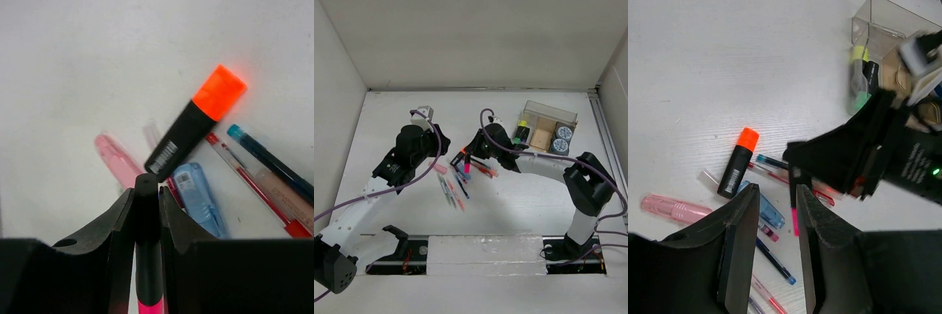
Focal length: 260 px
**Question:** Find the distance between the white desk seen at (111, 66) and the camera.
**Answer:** 27.3cm

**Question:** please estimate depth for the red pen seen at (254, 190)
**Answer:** 18.7cm

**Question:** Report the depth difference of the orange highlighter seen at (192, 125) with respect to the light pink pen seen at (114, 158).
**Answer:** -7.7cm

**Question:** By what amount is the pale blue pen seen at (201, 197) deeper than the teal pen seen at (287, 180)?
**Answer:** 3.7cm

